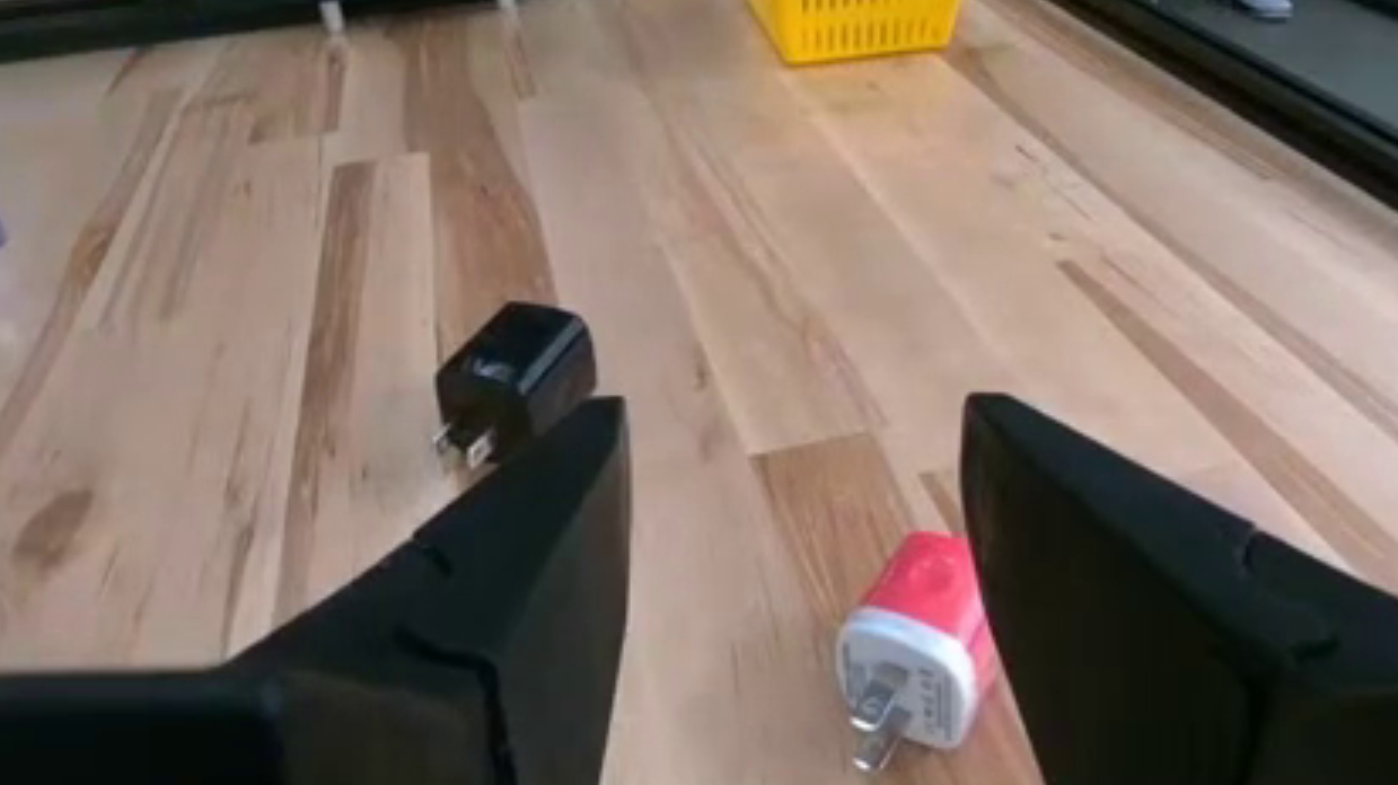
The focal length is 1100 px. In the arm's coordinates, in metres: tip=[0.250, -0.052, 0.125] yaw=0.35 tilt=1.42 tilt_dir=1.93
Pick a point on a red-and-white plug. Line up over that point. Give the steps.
Red-and-white plug: pixel (912, 651)
Spot straight below the gripper: below the picture
Error right in the picture ≈ 0.022 m
Error up in the picture ≈ 0.066 m
Picture right, in the arm's axes = (cos(yaw), sin(yaw)) = (cos(0.35), sin(0.35)) = (0.939, 0.343)
Picture up, in the arm's axes = (-sin(yaw), cos(yaw)) = (-0.343, 0.939)
Move = error right × picture right + error up × picture up = 0.022 × (0.939, 0.343) + 0.066 × (-0.343, 0.939) = (-0.002, 0.070) m
New position = tip + move = (0.250, -0.052) + (-0.002, 0.070) = (0.248, 0.018) m
Distance to move = √((-0.002)² + 0.070²) = 0.070 m
Lined up already (within 0.02 m)? 0.070 ≥ 0.02, so no
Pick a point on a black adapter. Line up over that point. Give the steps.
Black adapter: pixel (512, 380)
Spot straight below the gripper: below the picture
Error right in the picture ≈ -0.074 m
Error up in the picture ≈ 0.165 m
Picture right, in the arm's axes = (cos(yaw), sin(yaw)) = (cos(0.35), sin(0.35)) = (0.939, 0.343)
Picture up, in the arm's axes = (-sin(yaw), cos(yaw)) = (-0.343, 0.939)
Move = error right × picture right + error up × picture up = -0.074 × (0.939, 0.343) + 0.165 × (-0.343, 0.939) = (-0.126, 0.130) m
New position = tip + move = (0.250, -0.052) + (-0.126, 0.130) = (0.124, 0.078) m
Distance to move = √((-0.126)² + 0.130²) = 0.181 m
Lined up already (within 0.02 m)? 0.181 ≥ 0.02, so no
